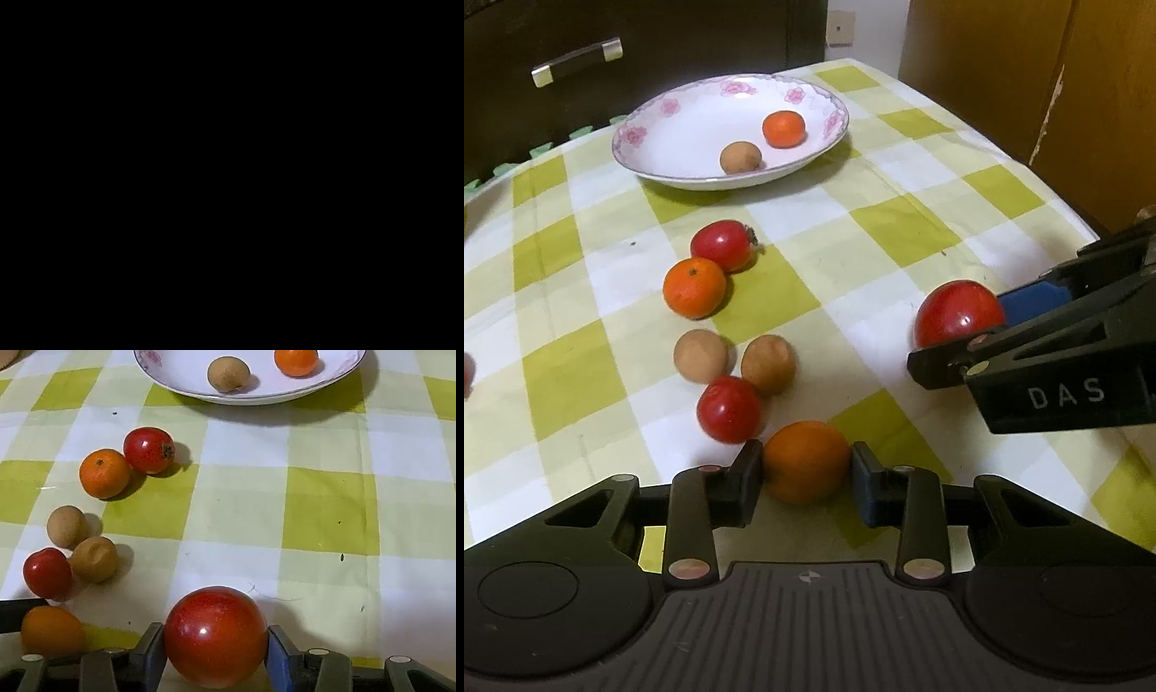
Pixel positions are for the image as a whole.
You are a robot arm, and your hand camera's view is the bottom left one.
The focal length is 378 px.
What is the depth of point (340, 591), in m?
0.187
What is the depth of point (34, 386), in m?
0.311
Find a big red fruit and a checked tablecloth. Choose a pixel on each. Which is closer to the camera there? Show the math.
Big red fruit: at (216, 637), depth ~ 12.2 cm
Checked tablecloth: at (331, 508), depth ~ 21.0 cm
Compare the depths: 12.2 < 21.0
Closer to the camera: big red fruit
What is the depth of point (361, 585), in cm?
18.7
